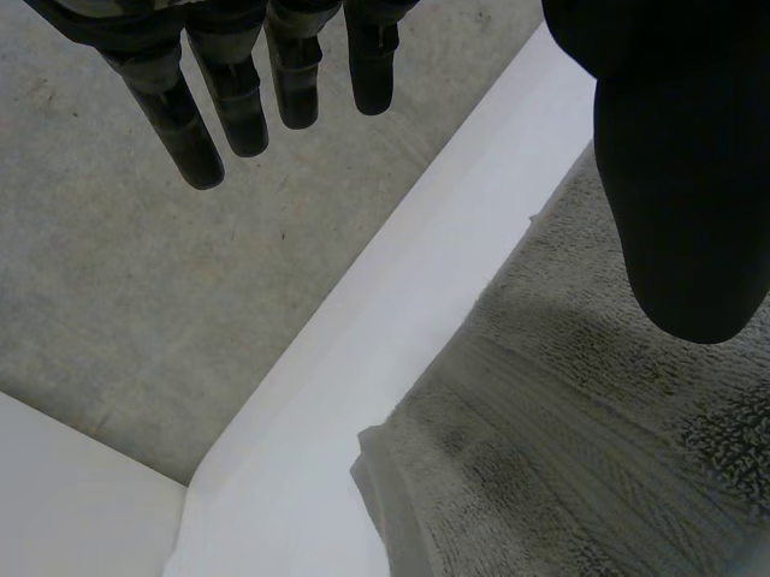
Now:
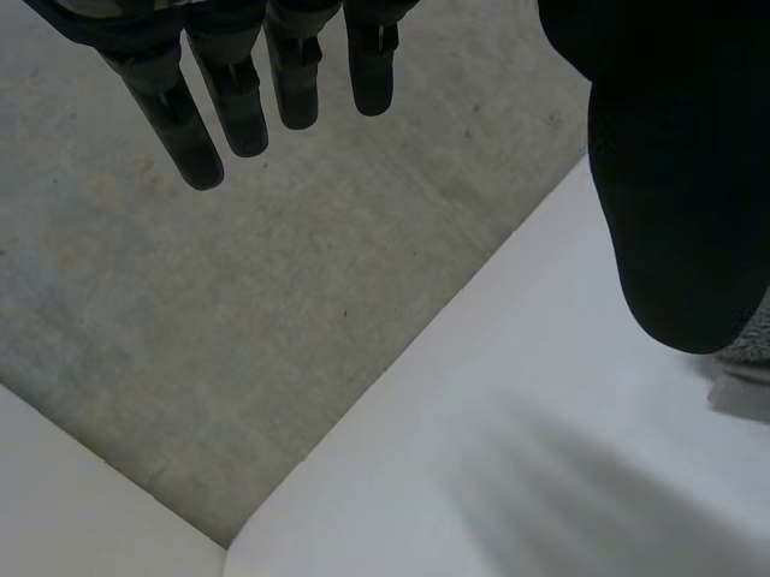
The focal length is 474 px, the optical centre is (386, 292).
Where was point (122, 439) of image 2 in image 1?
[57, 388]
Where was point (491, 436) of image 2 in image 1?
[430, 323]
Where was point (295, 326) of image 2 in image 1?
[230, 253]
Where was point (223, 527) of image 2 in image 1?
[181, 465]
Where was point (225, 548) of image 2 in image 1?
[186, 485]
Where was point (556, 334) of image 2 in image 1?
[490, 218]
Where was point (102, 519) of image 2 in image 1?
[44, 467]
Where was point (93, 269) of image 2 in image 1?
out of view
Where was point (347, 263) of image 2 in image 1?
[278, 183]
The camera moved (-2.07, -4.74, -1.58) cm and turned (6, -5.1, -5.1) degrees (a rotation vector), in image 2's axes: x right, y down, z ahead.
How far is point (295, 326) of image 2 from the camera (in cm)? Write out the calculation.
Match in image 1: (230, 253)
Lens distortion: small
Without the rotation = (230, 253) rotated by (-6, 5.1, 5.1) degrees = (278, 292)
Shift in y = 292 − 326 = -34 px
Pixels from centre = 292 − 292 = 0 px
Depth = (focal length × move down − pixels from centre × move ahead) / shift = (474 × (-4.74) − 0 × (-1.58)) / (-34) = (-2246.76 − 0) / (-34) = -2246.76 / (-34) = 66.1 cm
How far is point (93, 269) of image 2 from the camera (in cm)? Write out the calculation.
Match in image 1: out of view, so can't triangulate
Estimated depth ≈ 60.1 cm
